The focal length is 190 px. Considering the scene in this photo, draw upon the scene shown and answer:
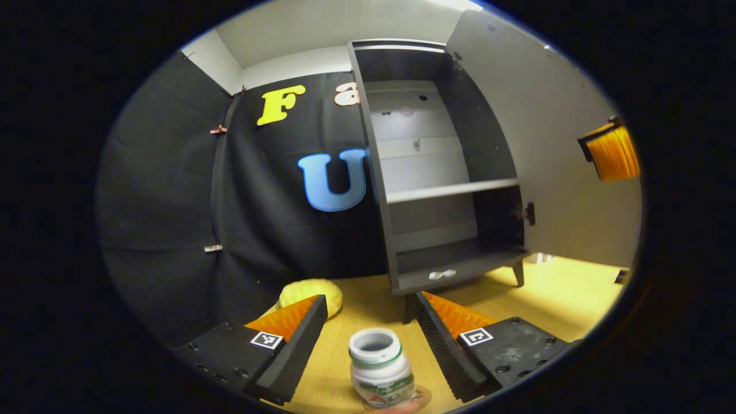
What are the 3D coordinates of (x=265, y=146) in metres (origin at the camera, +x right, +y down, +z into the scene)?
(-0.535, -0.375, 0.814)

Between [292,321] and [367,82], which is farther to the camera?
[367,82]

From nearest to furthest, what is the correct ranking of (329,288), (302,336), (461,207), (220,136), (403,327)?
(302,336) → (403,327) → (329,288) → (461,207) → (220,136)

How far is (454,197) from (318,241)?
0.60 metres

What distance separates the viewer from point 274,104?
827 mm

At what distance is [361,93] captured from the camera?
1.088ft

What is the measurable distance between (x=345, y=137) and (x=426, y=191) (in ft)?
2.17

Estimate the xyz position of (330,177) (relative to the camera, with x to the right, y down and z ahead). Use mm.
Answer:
(-162, -162, 809)

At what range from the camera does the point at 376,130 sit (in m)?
0.63

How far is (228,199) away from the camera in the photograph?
768mm

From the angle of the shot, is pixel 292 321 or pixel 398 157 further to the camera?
pixel 398 157

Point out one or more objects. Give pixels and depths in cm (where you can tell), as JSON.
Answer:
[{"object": "table", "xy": [552, 293]}, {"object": "cabinet", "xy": [442, 172], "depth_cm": 62.5}, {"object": "coaster", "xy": [424, 397]}, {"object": "bottle", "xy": [380, 368]}]

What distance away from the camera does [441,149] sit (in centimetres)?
62.4

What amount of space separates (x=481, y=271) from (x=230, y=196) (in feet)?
3.57

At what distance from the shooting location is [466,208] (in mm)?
606

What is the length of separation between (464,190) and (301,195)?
2.264ft

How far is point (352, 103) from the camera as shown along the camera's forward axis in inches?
34.74

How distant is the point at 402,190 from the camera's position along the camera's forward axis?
2.060 feet
